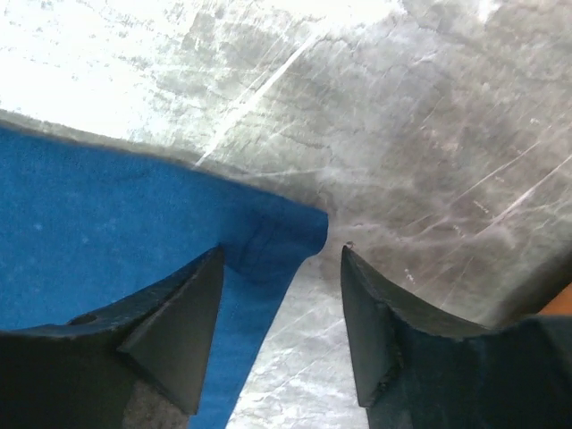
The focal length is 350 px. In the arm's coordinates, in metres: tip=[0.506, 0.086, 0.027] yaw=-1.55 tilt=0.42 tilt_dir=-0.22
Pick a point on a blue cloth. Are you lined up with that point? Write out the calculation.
Blue cloth: at (98, 222)
Where the gripper would land: (279, 245)
Offset right in the image ≈ -0.075 m
Offset up in the image ≈ 0.016 m
Image right, in the arm's axes = (cos(yaw), sin(yaw)) = (cos(-1.55), sin(-1.55)) = (0.021, -1.000)
Image up, in the arm's axes = (-sin(yaw), cos(yaw)) = (1.000, 0.021)
Move = offset right × image right + offset up × image up = -0.075 × (0.021, -1.000) + 0.016 × (1.000, 0.021) = (0.014, 0.075) m
Target = tip + move = (0.506, 0.086) + (0.014, 0.075) = (0.520, 0.161) m
Length of the move = √(0.014² + 0.075²) = 0.076 m
Lined up (within 0.02 m)? 0.076 ≥ 0.02, so no
